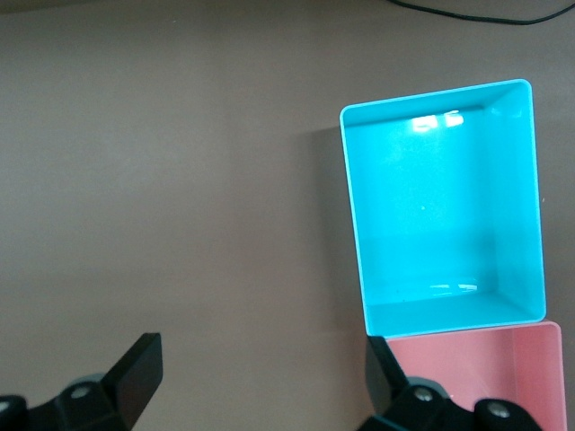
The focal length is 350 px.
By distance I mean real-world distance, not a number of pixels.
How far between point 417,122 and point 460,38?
0.457 ft

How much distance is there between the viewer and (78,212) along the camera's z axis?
23.37 inches

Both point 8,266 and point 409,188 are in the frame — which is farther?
point 8,266

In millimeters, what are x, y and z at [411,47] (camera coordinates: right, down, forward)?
(188, -261, 530)

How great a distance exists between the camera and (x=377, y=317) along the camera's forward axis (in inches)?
20.87

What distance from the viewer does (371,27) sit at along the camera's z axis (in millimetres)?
531

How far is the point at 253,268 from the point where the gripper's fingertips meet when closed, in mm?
424

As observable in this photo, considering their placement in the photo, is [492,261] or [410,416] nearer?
[410,416]

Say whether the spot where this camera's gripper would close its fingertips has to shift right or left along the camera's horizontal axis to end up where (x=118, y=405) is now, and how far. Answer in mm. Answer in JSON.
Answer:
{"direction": "left", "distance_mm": 46}

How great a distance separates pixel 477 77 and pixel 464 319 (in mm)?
363

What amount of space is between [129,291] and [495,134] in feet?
2.118

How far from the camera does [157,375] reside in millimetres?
145

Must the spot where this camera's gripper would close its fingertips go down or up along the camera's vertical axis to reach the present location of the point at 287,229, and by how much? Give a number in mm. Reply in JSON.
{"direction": "up", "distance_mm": 39}

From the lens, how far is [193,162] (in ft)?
1.875

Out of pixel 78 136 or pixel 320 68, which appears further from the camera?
pixel 78 136

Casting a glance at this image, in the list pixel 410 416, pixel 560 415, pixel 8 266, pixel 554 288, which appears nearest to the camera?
pixel 410 416

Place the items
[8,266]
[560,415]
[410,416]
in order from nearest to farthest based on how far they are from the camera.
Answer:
[410,416], [560,415], [8,266]

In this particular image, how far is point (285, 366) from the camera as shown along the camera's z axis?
0.599m

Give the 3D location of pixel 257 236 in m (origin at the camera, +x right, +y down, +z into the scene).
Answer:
(-0.054, 0.033, 0.578)

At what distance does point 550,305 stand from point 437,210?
0.242 meters

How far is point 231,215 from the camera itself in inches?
22.71

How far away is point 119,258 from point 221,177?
0.230 meters

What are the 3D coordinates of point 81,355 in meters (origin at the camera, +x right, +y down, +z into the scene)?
(-0.376, 0.250, 0.622)

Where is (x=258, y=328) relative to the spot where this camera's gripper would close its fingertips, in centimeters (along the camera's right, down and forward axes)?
(-4.3, 13.1, 43.1)

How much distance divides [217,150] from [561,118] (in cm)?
53.5

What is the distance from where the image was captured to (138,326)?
60.9 centimetres

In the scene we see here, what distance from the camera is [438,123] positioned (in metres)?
0.541
